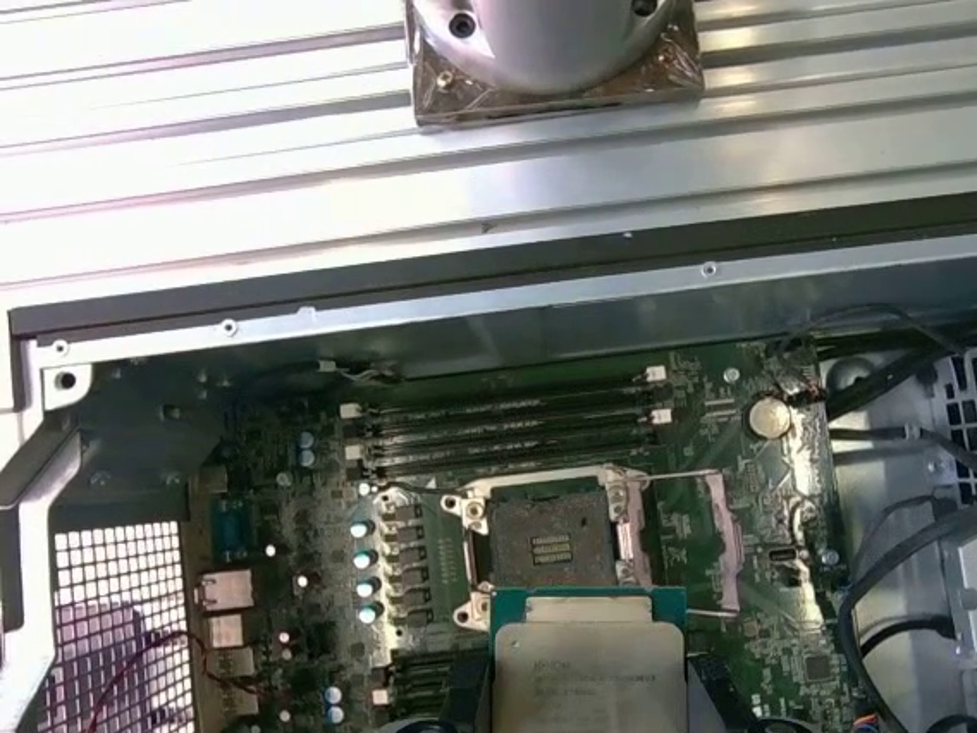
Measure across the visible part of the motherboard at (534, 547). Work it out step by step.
True span ≈ 30.4 cm
Opposite edges: (213, 553), (840, 542)
Span in pixels = sqrt((840 - 213)^2 + (553 - 542)^2) = 627 px
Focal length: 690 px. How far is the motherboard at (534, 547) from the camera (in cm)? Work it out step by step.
Depth = focal length * true span / span in pixels = 690 * 30.4 / 627 = 33.5 cm
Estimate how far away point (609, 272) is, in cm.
19.4
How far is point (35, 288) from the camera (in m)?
0.36
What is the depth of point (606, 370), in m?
0.34
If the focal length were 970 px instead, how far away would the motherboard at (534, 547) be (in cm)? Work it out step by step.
Depth = focal length * true span / span in pixels = 970 * 30.4 / 627 = 47.0 cm
